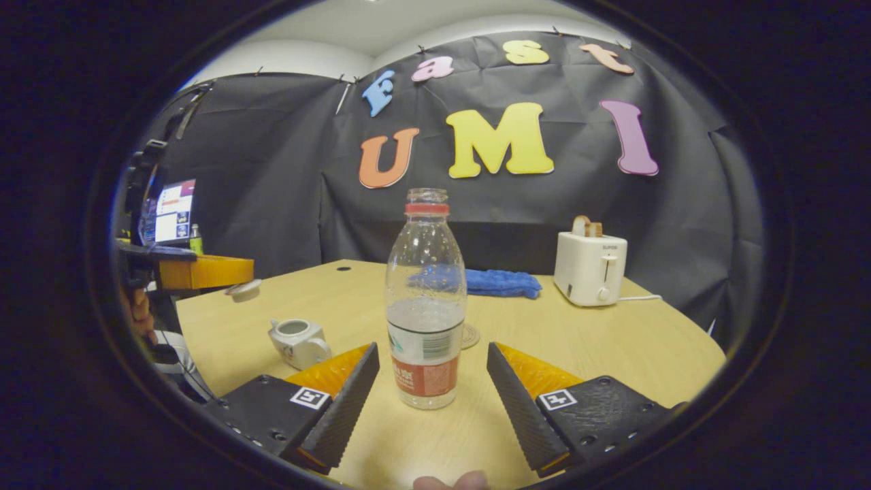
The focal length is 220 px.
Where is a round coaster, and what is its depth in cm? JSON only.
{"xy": [470, 332], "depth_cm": 33.6}
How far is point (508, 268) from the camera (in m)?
0.696
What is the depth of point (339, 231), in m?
1.105
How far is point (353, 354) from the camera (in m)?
0.120
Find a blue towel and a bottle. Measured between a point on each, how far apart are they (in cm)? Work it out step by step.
Blue towel: at (494, 283), depth ≈ 53.9 cm
Bottle: at (424, 290), depth ≈ 13.6 cm
Offset in the image plane ≈ 16.8 cm
Depth offset = 53.9 − 13.6 = 40.3 cm
Distance = √(offset in the image plane² + depth offset²) = √(16.8² + 40.3²) = 43.7 cm
